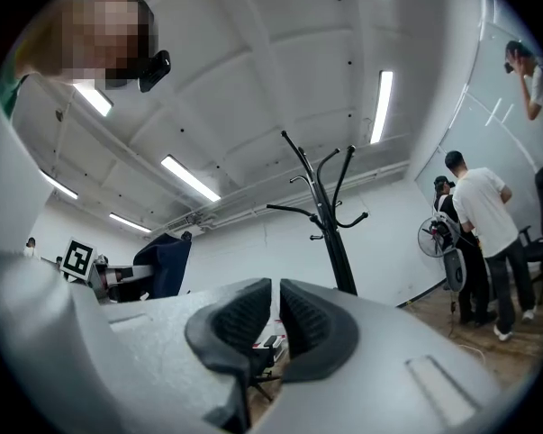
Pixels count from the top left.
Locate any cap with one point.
(x=168, y=265)
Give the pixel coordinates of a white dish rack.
I don't see any white dish rack in this image.
